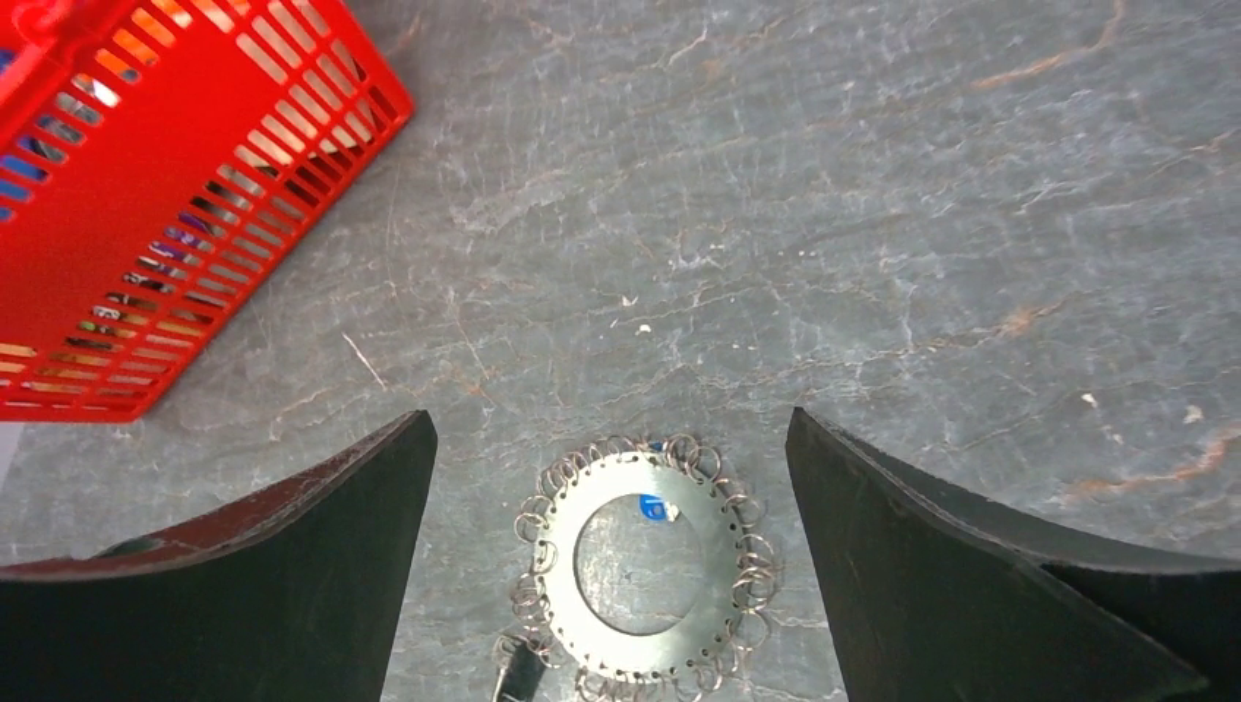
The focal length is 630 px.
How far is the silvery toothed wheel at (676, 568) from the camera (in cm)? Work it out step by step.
Real size ≈ 15.9 cm
Opposite edges: (529, 568), (774, 568)
Apparent size = 774 - 529 = 245 px
Depth = focal length * real size / apparent size = 630 * 15.9 / 245 = 40.9 cm
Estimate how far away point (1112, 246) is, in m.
0.372
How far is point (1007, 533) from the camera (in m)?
0.078
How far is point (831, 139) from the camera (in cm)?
44.2
